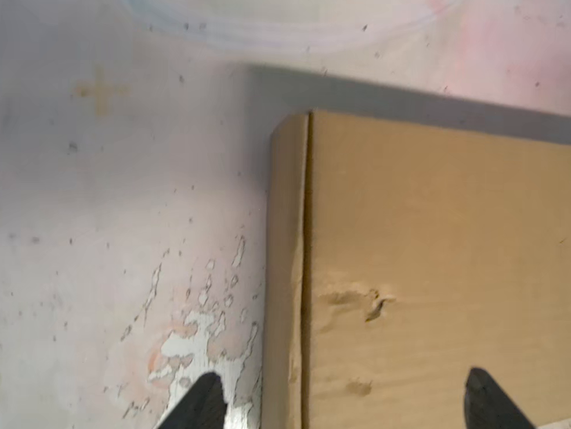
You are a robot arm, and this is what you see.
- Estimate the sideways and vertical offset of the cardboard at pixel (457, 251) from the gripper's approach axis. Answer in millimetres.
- right by 66 millimetres, down by 50 millimetres
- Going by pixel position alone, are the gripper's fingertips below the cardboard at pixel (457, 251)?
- yes
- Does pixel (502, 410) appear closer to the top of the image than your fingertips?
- no
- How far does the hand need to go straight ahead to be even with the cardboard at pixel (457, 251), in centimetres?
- about 10.8 centimetres
